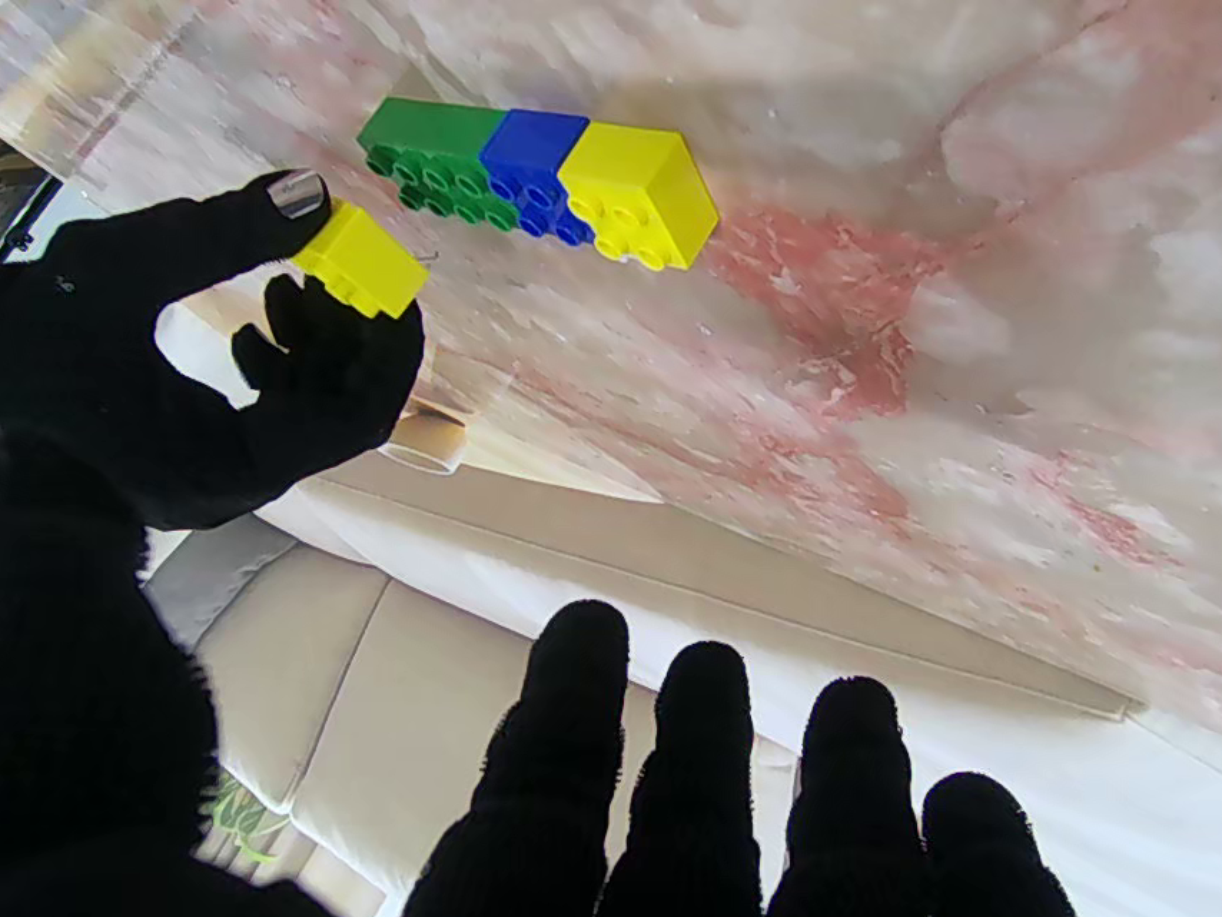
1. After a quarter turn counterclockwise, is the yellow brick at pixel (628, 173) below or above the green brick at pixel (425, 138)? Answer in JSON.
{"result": "above"}
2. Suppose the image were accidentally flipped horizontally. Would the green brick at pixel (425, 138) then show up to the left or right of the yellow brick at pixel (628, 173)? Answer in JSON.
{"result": "right"}
